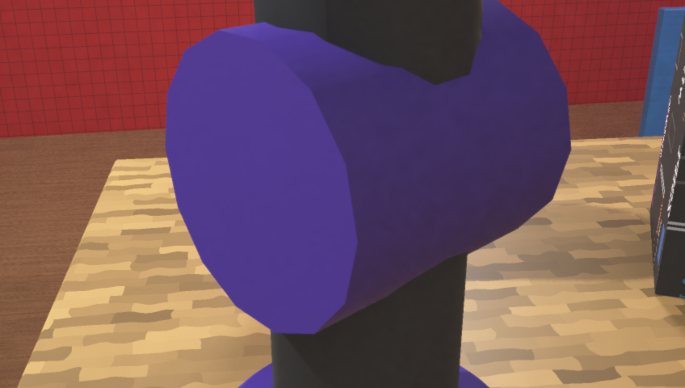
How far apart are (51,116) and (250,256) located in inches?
133.17

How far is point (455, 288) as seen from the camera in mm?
194

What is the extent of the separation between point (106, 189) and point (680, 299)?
33.6 cm

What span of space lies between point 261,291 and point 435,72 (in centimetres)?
6.5

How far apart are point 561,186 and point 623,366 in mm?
190

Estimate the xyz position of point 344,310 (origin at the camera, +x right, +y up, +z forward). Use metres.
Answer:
(0.000, -0.025, 0.164)

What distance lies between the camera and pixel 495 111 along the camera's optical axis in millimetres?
173

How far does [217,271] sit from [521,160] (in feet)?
0.261

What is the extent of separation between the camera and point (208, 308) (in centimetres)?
35.2

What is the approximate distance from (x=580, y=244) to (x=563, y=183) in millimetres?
87

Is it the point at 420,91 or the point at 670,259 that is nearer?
the point at 420,91

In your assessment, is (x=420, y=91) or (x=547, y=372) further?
(x=547, y=372)

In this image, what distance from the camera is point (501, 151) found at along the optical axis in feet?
0.575

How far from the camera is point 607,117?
3545 millimetres

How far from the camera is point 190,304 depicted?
0.355 meters

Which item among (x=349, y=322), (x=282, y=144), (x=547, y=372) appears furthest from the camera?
(x=547, y=372)

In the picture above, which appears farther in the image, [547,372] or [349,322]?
[547,372]

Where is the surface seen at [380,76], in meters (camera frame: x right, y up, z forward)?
(0.008, 0.024, 0.156)

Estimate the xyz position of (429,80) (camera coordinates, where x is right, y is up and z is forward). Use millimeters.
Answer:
(19, 24, 164)

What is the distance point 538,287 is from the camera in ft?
1.210

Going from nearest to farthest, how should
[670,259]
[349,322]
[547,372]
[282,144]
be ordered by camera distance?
[282,144]
[349,322]
[547,372]
[670,259]

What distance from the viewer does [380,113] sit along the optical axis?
15.3 centimetres

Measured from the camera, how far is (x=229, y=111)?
0.168m
